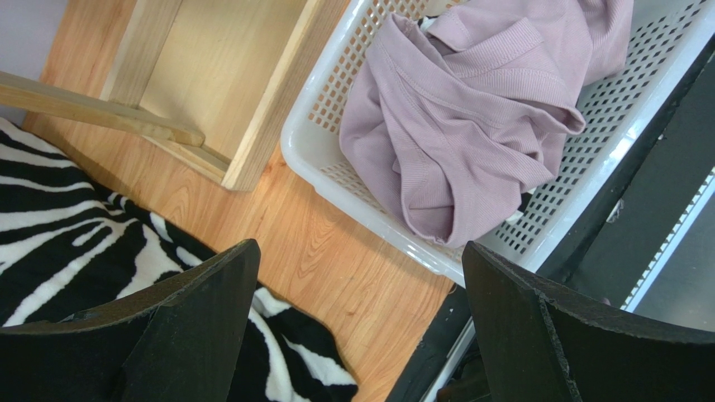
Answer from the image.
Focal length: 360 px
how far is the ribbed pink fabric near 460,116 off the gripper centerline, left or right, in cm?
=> Close to 8.1 cm right.
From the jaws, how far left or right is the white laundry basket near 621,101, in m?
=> Close to 0.223 m right.
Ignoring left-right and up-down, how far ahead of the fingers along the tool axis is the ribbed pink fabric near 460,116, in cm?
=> Around 16.9 cm forward.
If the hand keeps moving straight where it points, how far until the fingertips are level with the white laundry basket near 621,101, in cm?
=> About 18.8 cm, forward only.
